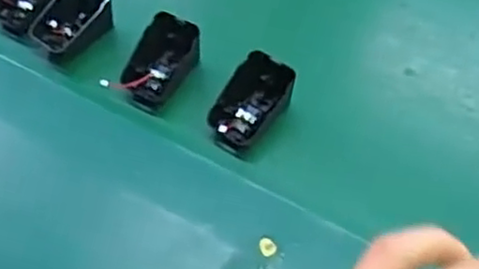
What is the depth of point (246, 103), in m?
0.504
